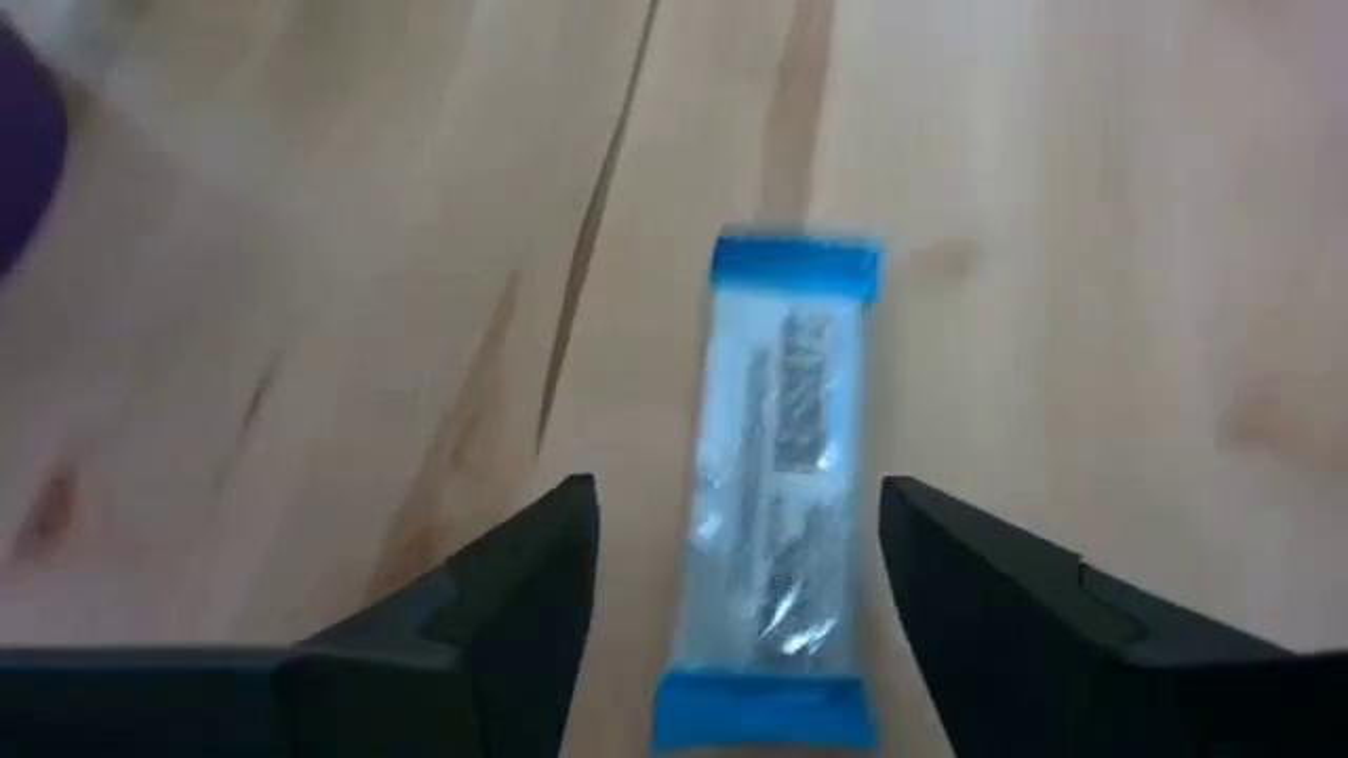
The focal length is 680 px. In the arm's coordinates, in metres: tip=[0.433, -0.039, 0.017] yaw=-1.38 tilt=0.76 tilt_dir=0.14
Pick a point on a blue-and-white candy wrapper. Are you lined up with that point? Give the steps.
Blue-and-white candy wrapper: at (774, 489)
Spot straight below the gripper: (732, 523)
Gap right in the picture ≈ 0.007 m
Gap up in the picture ≈ 0.007 m
Picture right, in the arm's axes = (cos(yaw), sin(yaw)) = (cos(-1.38), sin(-1.38)) = (0.190, -0.982)
Picture up, in the arm's axes = (-sin(yaw), cos(yaw)) = (0.982, 0.190)
Move = gap right × picture right + gap up × picture up = 0.007 × (0.190, -0.982) + 0.007 × (0.982, 0.190) = (0.008, -0.006) m
Goal = tip + move = (0.433, -0.039) + (0.008, -0.006) = (0.441, -0.045) m
Distance to move = √(0.008² + (-0.006)²) = 0.010 m
Lined up (within 0.02 m)? 0.010 < 0.02, so yes
